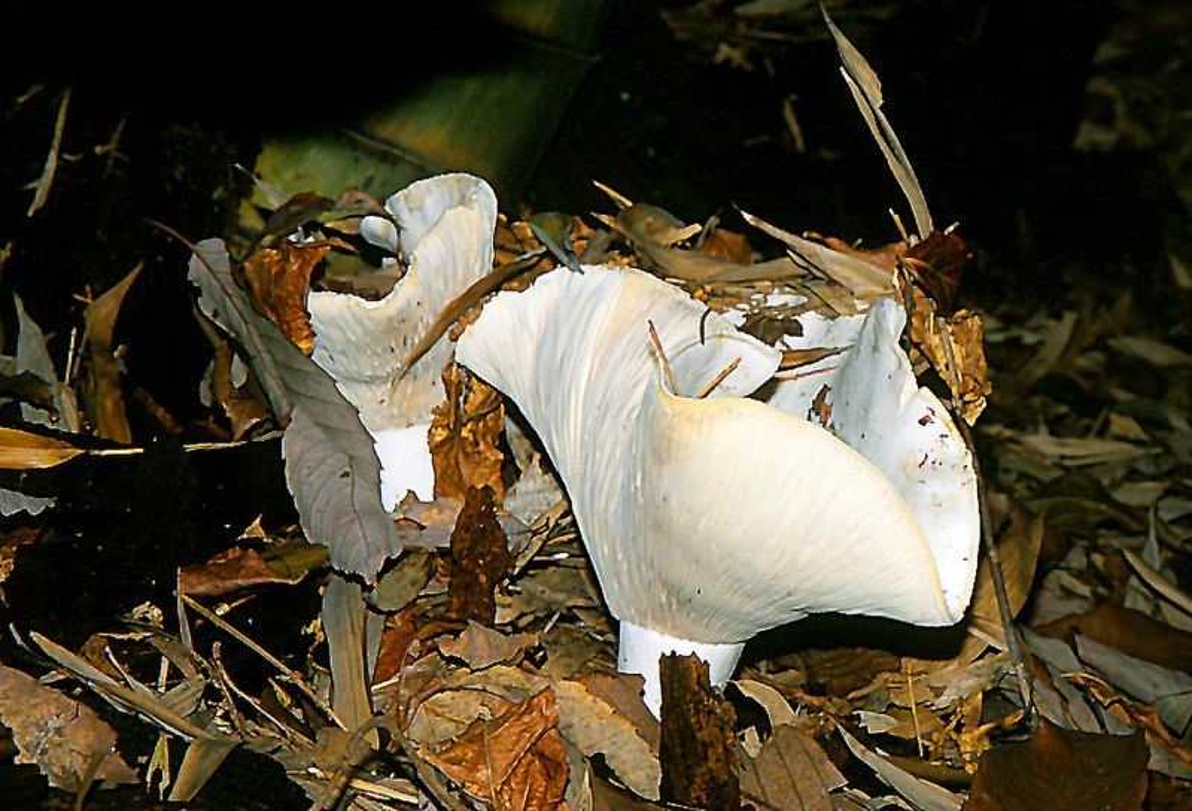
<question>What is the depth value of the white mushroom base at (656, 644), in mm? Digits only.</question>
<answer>359</answer>
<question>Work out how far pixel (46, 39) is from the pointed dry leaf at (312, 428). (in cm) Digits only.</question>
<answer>13.1</answer>
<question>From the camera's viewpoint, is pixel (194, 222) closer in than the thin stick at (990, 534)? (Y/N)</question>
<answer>N</answer>
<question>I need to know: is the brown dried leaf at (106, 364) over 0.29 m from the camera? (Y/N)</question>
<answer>Y</answer>
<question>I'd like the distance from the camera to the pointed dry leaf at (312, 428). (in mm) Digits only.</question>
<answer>373</answer>
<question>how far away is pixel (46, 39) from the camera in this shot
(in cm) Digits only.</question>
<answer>41.9</answer>
